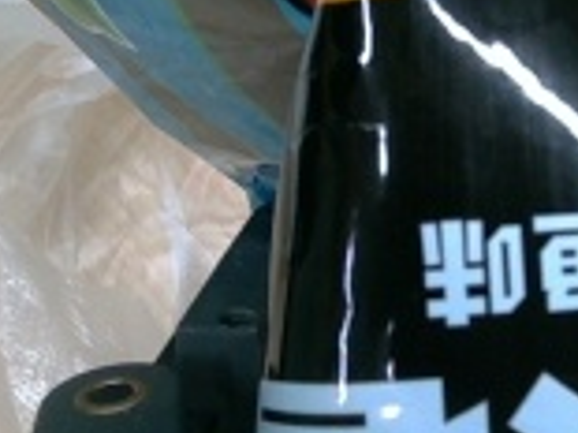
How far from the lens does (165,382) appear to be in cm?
7.7

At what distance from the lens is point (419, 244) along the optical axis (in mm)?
59

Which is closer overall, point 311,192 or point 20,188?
point 311,192

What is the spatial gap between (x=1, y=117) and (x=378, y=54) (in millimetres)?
238

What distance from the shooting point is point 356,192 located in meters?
0.060

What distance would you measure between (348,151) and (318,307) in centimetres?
1.2

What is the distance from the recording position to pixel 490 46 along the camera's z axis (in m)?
0.058

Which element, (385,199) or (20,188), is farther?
(20,188)

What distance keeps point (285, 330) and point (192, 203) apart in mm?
213

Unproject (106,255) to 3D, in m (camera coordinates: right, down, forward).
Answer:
(-0.054, 0.012, 0.267)

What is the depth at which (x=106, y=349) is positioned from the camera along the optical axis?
260mm

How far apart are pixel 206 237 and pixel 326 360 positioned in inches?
8.38

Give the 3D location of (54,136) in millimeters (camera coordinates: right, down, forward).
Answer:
(-71, -26, 276)

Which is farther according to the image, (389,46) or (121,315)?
(121,315)

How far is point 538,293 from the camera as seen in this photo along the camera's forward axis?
0.190ft

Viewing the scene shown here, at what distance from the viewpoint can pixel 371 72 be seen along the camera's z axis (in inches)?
2.34

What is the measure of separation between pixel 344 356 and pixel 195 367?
24 mm

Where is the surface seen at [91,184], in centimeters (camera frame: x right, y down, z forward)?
(-6.0, -1.0, 27.3)

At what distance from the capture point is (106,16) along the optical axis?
91 mm

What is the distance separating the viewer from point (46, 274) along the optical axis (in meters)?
0.264

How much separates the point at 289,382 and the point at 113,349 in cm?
20.4
